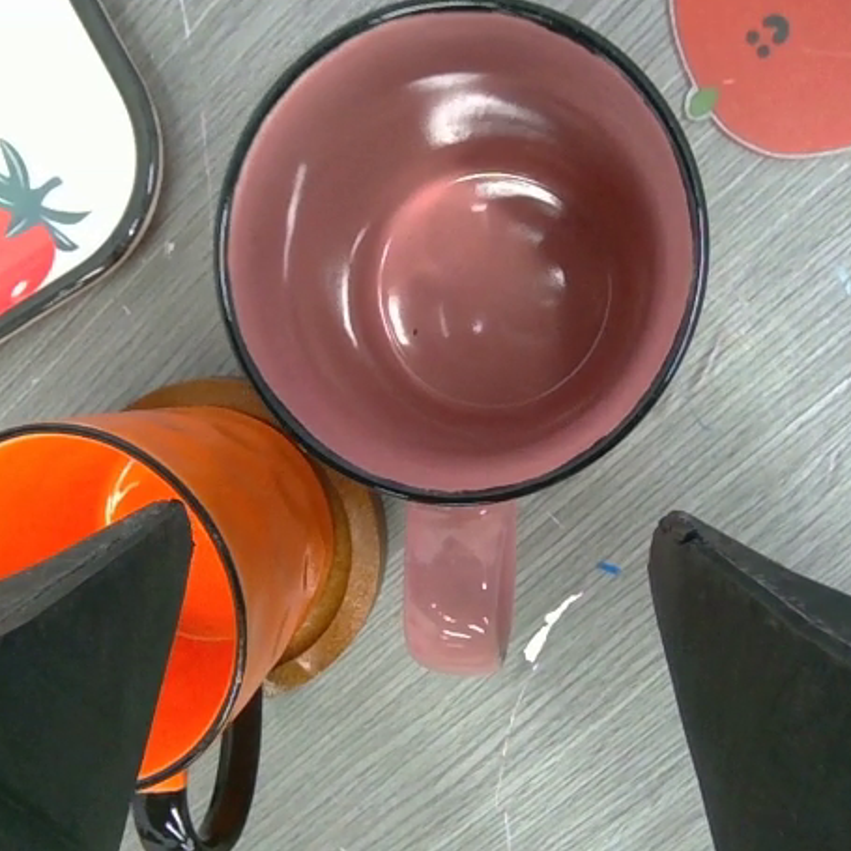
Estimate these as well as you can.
Operator: Were the photo printed and hung upside down on a wall, which of the pink cup at x=461, y=225 or the orange cup at x=58, y=477 would be seen nearer the floor?
Robot: the pink cup
Operator: Rejecting the object shown higher in the frame, which of the pink cup at x=461, y=225 or the orange cup at x=58, y=477 would be chosen?
Robot: the orange cup
Operator: If the orange cup at x=58, y=477 tows the pink cup at x=461, y=225 behind it, which way is the pair heading in the image, left or right?
Robot: left
Operator: If you cut the picture in two and binned the half without the orange cup at x=58, y=477, which half, right or left, did you bin?
Robot: right
